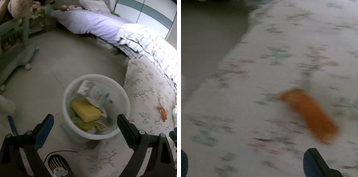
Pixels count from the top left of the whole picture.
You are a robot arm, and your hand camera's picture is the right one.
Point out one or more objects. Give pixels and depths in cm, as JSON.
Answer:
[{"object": "orange scrap", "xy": [309, 117], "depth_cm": 16.1}]

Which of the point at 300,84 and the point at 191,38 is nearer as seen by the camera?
the point at 300,84

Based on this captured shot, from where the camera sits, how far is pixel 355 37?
242 millimetres

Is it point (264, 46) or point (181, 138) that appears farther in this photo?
point (264, 46)

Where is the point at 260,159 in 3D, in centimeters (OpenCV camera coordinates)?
(-0.7, 6.1, 15.0)

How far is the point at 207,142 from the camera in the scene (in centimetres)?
16.4

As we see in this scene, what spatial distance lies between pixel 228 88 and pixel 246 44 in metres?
0.081

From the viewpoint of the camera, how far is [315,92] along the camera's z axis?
0.191m

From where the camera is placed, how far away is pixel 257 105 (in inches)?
7.42

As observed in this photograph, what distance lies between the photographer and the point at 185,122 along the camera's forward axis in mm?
181

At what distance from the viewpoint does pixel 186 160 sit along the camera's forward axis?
98 millimetres

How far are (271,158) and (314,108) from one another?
2.28 inches

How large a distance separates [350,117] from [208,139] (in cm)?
14.0

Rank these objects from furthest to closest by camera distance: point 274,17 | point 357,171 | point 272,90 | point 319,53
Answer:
point 274,17
point 319,53
point 272,90
point 357,171

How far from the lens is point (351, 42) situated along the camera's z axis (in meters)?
0.236

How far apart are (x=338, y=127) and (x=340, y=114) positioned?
0.014 m

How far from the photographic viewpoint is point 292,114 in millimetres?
177

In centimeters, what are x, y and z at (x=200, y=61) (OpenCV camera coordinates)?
(-28.6, -11.5, 73.1)
